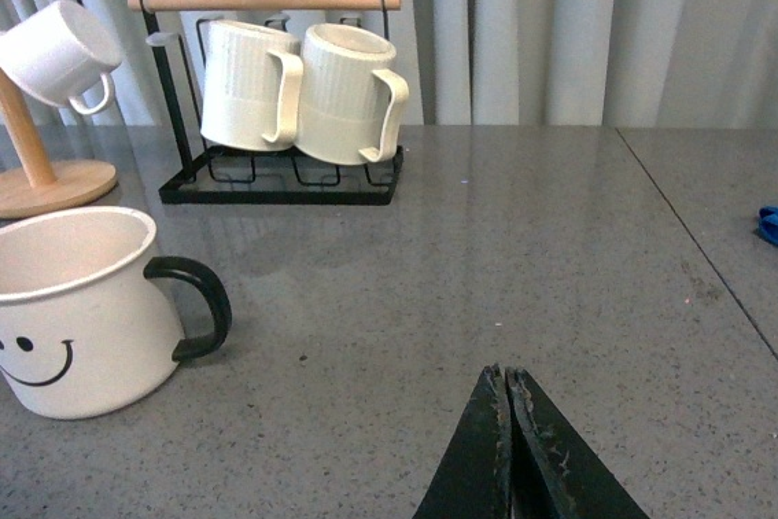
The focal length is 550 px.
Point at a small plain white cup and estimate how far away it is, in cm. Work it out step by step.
Pixel: (254, 63)
Edge pixels: (247, 150), (255, 25)
Span in pixels = sqrt((255 - 247)^2 + (150 - 25)^2) = 125 px
Physical span: about 10.1 cm
Depth = focal length * physical span / span in pixels = 550 * 10.1 / 125 = 44.4 cm
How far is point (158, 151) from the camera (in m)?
0.649
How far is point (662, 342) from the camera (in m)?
0.338
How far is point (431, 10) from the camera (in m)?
0.677
